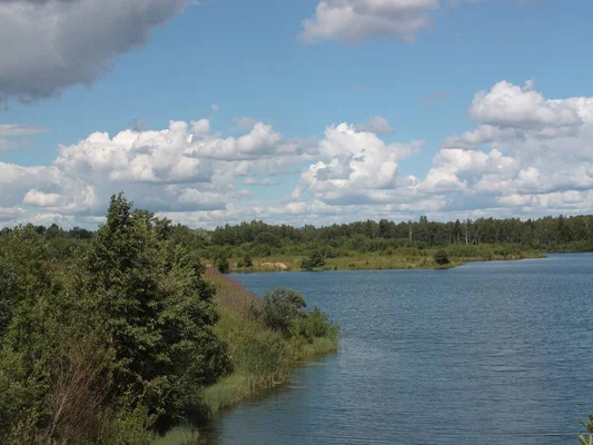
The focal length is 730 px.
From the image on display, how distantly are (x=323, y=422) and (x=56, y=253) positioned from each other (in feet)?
40.3

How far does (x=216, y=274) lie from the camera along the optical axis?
5046cm

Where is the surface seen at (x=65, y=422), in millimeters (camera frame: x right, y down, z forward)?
(-5881, 5076, 18572)

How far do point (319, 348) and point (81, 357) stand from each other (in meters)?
26.4

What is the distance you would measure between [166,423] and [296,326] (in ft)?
69.2

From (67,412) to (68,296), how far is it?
4.62 m

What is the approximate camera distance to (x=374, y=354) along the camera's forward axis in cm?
4406

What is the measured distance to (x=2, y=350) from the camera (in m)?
16.8

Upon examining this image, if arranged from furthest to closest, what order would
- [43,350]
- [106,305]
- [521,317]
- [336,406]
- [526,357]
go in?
[521,317]
[526,357]
[336,406]
[106,305]
[43,350]

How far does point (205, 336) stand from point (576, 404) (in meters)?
16.0

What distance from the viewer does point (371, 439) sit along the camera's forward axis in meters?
26.1

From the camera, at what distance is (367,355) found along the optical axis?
43.7 m

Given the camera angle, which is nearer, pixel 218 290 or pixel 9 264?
pixel 9 264

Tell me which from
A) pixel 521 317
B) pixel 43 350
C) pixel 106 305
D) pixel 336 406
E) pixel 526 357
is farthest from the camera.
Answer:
pixel 521 317

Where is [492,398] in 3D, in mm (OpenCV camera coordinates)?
(8573, 7722, 31722)

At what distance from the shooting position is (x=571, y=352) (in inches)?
1687

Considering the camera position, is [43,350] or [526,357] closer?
[43,350]

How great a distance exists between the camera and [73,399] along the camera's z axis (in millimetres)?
19055

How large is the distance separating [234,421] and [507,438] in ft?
33.7

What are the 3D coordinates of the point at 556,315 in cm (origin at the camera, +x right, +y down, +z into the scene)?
(2213, 790, 6150)

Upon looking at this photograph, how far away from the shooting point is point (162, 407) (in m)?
24.1

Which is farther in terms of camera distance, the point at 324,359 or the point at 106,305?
the point at 324,359

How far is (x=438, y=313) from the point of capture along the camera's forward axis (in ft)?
213
